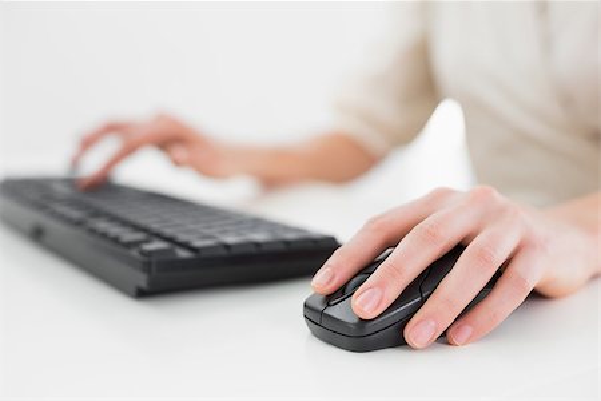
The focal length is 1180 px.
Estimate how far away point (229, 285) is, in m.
0.63
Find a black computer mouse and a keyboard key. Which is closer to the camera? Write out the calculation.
Black computer mouse: pixel (390, 321), depth: about 54.8 cm
Keyboard key: pixel (209, 247), depth: about 61.5 cm
Comparison: 54.8 < 61.5
Closer to the camera: black computer mouse
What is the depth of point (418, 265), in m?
0.56
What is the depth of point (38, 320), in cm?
58.9
